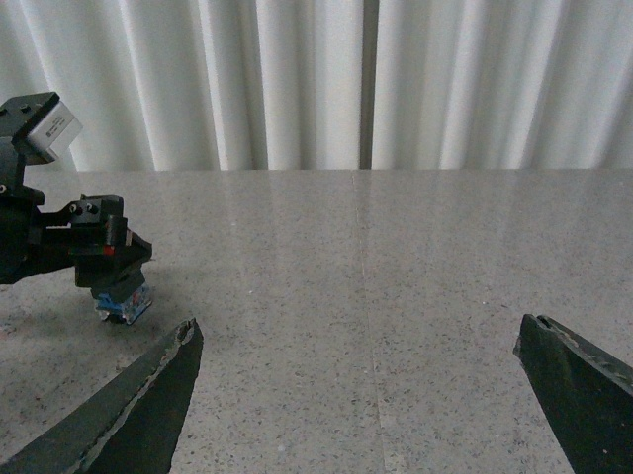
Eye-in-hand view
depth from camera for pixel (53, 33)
The estimated depth of pixel (53, 33) from the camera is 58.0 cm.
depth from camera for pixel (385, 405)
The estimated depth of pixel (385, 405) from the camera is 26.6 cm.
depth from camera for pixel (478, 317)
The estimated depth of pixel (478, 317) from the camera is 34.2 cm.
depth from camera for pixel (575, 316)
The estimated depth of pixel (575, 316) from the camera is 34.1 cm.
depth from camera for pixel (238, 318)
The estimated depth of pixel (238, 318) from the camera is 34.4 cm.
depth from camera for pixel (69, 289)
The estimated depth of pixel (69, 289) from the camera is 38.3 cm.
